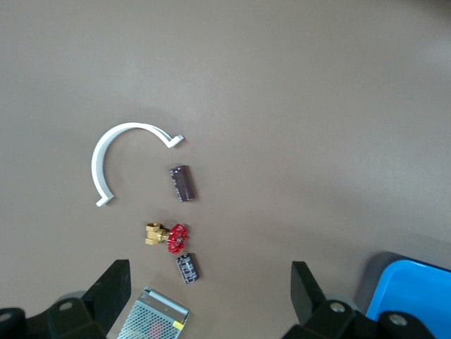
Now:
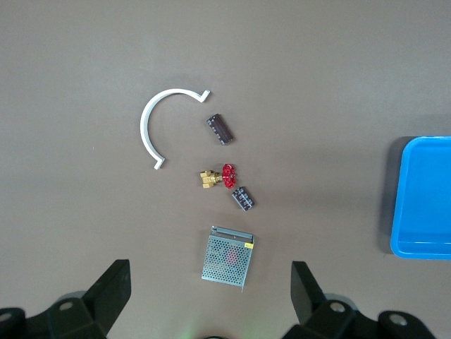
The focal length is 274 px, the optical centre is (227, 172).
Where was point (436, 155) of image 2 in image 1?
[421, 283]
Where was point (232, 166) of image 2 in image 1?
[185, 228]
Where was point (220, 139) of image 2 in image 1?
[179, 195]
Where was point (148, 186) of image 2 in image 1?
[86, 221]
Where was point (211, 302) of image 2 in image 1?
out of view
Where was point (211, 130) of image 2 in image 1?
[172, 181]
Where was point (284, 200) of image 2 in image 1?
[234, 283]
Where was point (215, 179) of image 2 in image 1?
[161, 237]
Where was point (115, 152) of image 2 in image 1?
[60, 172]
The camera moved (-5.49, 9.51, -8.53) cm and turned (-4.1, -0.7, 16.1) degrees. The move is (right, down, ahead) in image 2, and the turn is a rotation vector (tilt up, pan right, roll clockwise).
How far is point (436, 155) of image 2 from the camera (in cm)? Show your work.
Same point in image 1: (421, 283)
Lens distortion: small
With the camera's turn undone = (421, 283) rotated by (4.1, 0.7, -16.1) degrees = (443, 205)
Parallax in y = 205 - 155 = 50 px
Pixels from centre = 205 - 172 = 33 px
Depth = (focal length * move down - pixels from centre * move ahead) / parallax = (274 * 9.51 - 33 * (-8.53)) / 50 = (2605.74 - (-281.49)) / 50 = 2887.23 / 50 = 57.7 cm
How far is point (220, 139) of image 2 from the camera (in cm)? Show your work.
Same point in image 1: (179, 195)
Lens distortion: small
With the camera's turn undone = (179, 195) rotated by (4.1, 0.7, -16.1) degrees = (188, 187)
Parallax in y = 187 - 139 = 48 px
Pixels from centre = 187 - 172 = 15 px
Depth = (focal length * move down - pixels from centre * move ahead) / parallax = (274 * 9.51 - 15 * (-8.53)) / 48 = (2605.74 - (-127.95)) / 48 = 2733.69 / 48 = 57.0 cm
